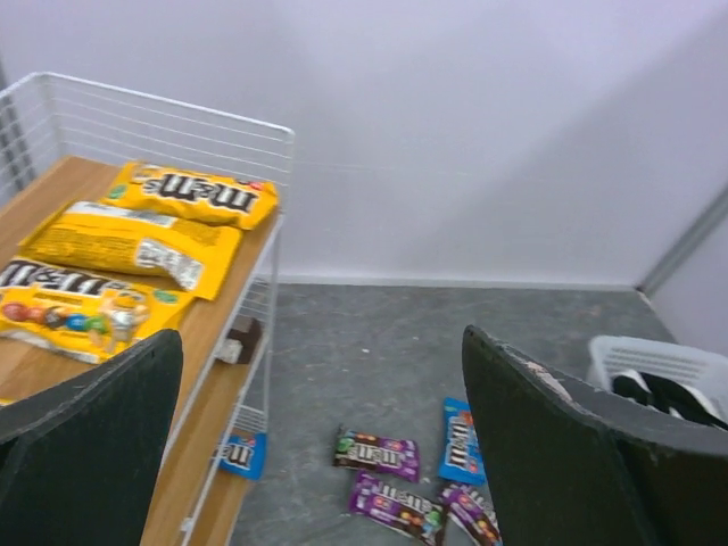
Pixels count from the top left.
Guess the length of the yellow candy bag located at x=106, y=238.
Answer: 12.3 cm
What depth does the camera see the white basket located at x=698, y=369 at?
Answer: 80.4 cm
